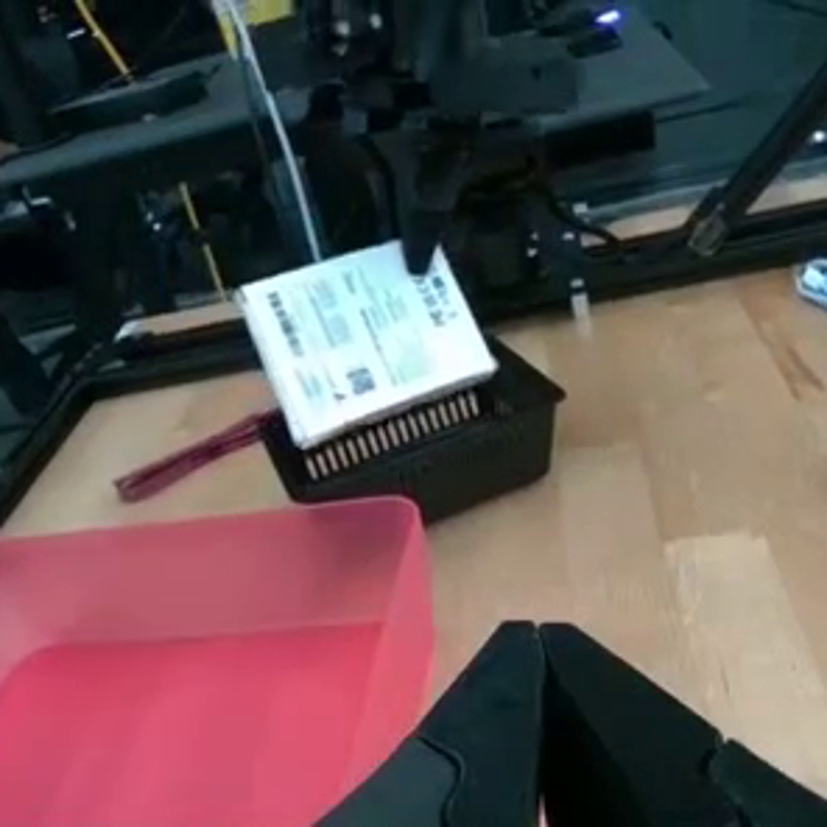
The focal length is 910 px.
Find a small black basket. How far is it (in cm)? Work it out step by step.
Pixel: (454, 451)
Opposite edges: (287, 491), (562, 395)
Size in the image = √((562 − 287)² + (491 − 395)²) = 291 px
Actual size ≈ 15.6 cm
Distance from the camera = focal length × actual size ÷ size in the image = 910 × 15.6 ÷ 291 = 48.8 cm
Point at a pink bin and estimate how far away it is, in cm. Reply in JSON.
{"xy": [132, 683], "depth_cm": 44.9}
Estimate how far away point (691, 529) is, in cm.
45.2
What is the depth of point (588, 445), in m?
0.536
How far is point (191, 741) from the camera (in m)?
0.407
